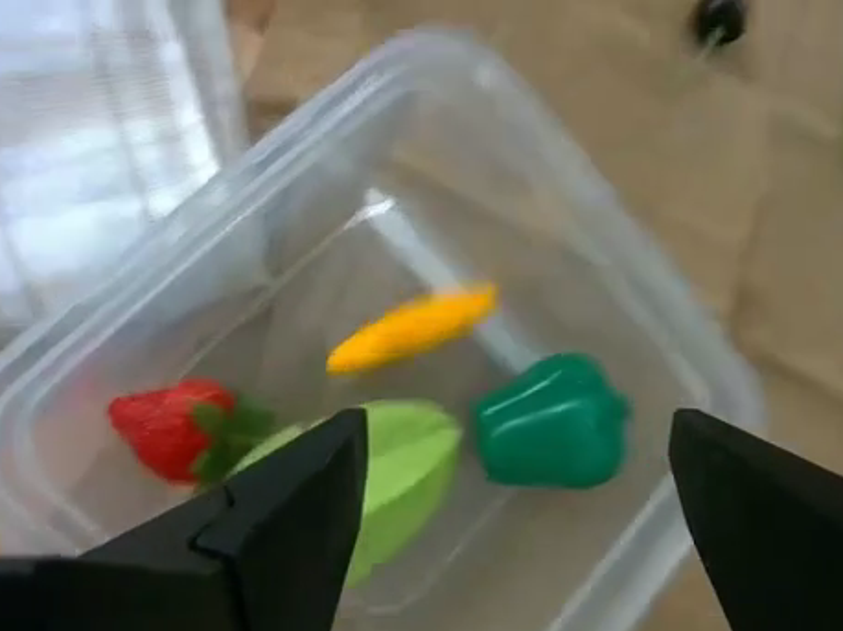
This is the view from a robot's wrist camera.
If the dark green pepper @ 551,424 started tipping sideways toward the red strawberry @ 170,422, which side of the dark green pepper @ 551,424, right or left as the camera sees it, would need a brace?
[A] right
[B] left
[B]
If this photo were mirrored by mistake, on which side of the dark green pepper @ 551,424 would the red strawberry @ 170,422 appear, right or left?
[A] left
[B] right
[B]
